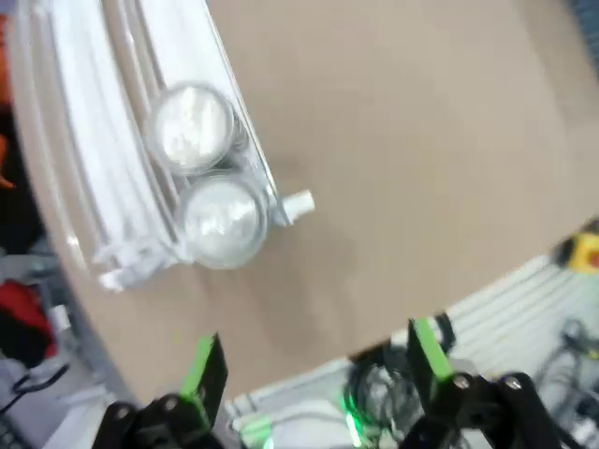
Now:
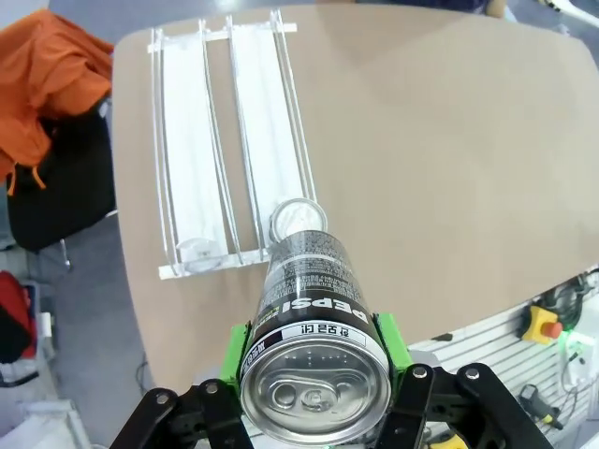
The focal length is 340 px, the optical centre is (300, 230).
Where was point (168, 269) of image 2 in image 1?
[111, 279]
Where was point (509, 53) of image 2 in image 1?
out of view
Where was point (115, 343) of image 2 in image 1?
hidden
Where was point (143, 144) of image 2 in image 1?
[50, 132]
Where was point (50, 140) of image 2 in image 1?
[6, 138]
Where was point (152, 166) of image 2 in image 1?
[63, 155]
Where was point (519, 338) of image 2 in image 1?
[562, 267]
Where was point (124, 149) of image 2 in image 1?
[32, 144]
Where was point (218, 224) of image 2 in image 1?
[152, 209]
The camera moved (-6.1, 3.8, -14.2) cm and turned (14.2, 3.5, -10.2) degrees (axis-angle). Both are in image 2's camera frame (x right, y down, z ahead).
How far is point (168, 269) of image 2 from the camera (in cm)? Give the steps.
Match in image 1: (111, 279)
Lens distortion: too large to triangulate
Depth by eye ≈ 44.7 cm
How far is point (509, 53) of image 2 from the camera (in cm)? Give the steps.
Match in image 1: out of view, so can't triangulate
Depth by eye ≈ 56.5 cm
